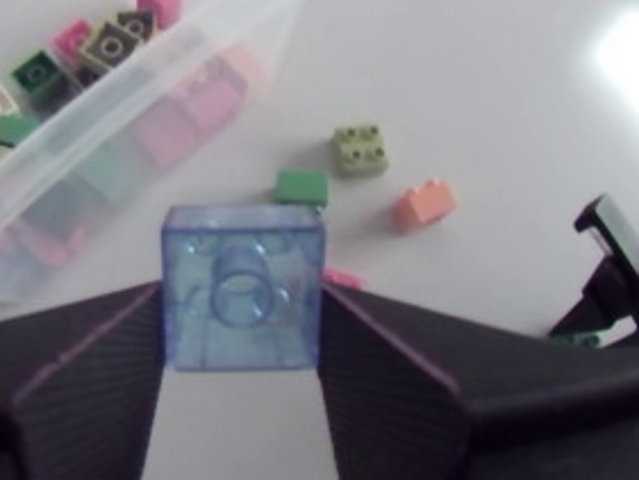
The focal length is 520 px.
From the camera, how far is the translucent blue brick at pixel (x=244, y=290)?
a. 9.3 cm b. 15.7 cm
a
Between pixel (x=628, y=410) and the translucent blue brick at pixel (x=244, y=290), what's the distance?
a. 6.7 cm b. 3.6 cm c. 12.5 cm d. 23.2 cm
a
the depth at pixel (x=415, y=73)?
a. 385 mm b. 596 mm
a
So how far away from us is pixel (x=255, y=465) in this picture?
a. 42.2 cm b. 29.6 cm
b
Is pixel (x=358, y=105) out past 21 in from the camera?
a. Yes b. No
b
